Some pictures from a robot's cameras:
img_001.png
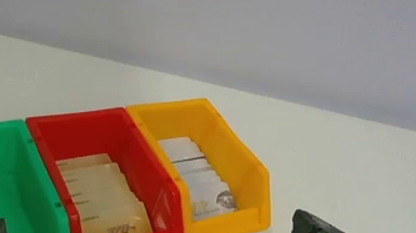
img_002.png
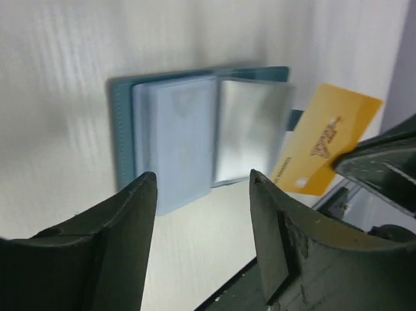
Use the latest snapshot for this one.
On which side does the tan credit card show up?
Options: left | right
right
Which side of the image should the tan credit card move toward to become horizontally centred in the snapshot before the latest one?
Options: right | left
right
